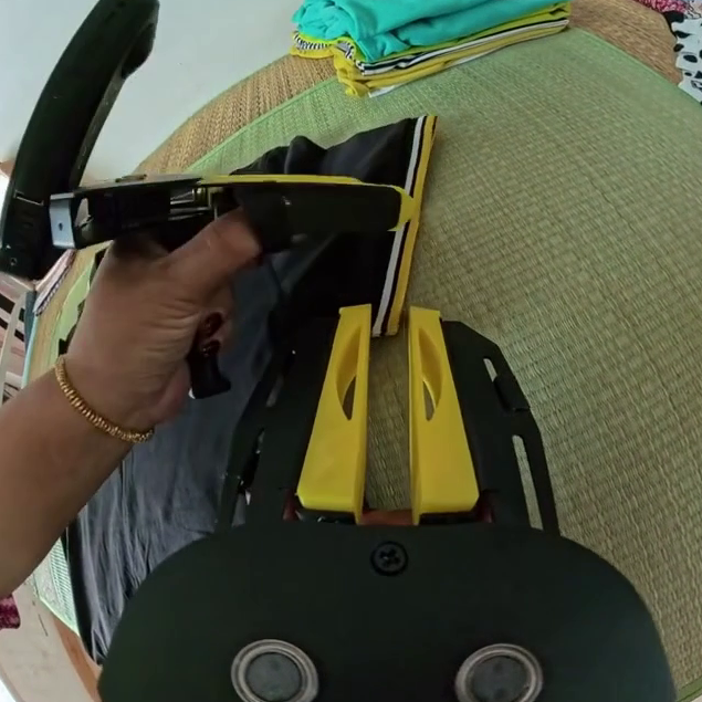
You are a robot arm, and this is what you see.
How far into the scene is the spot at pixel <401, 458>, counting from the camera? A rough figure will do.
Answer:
About 0.16 meters.
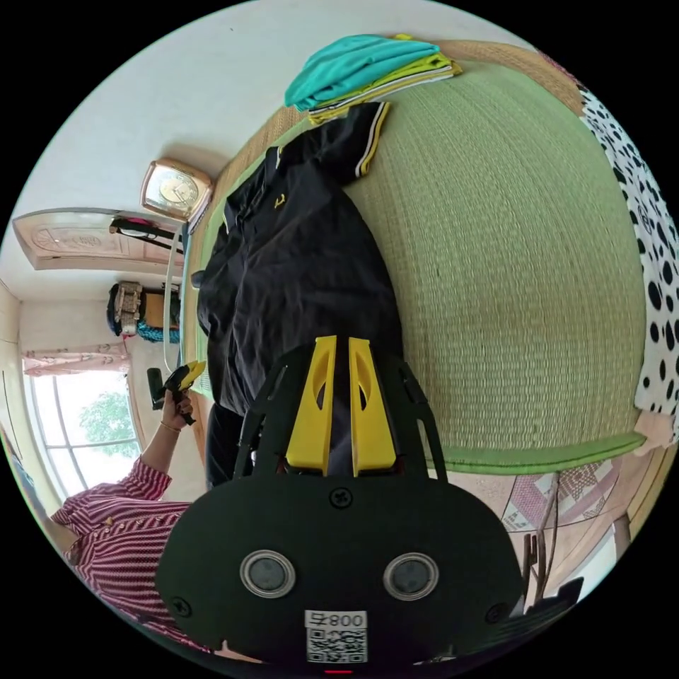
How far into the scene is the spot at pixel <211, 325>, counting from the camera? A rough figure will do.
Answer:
About 0.45 meters.
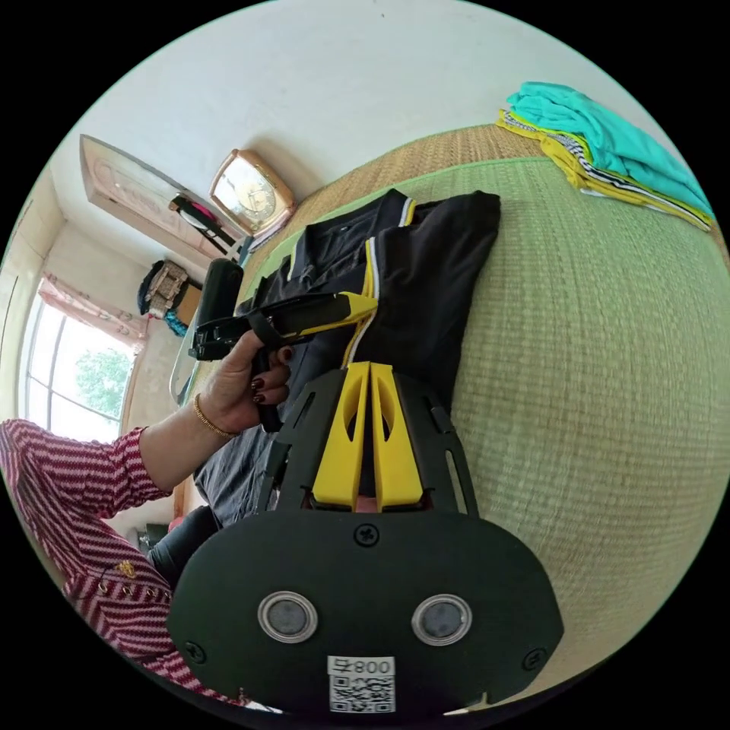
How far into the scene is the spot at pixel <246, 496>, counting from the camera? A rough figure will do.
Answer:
About 0.25 meters.
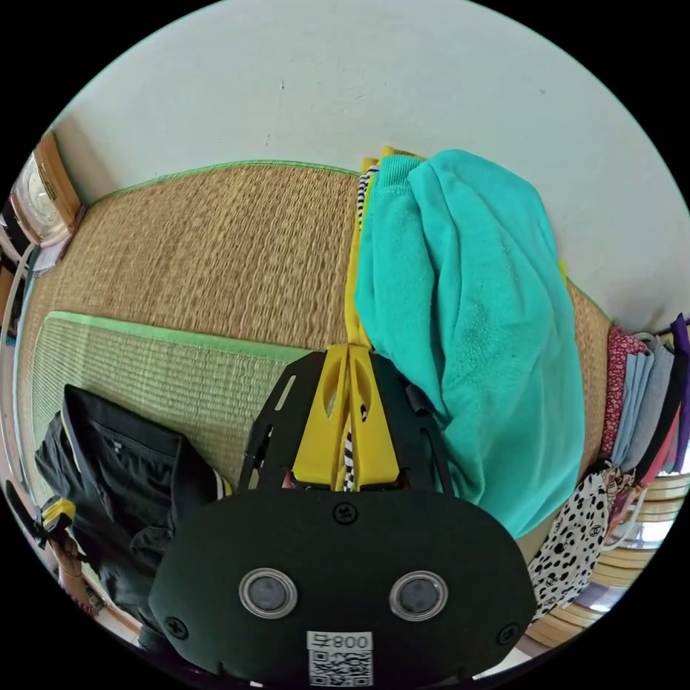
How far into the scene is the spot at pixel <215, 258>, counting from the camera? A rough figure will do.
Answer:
About 0.18 meters.
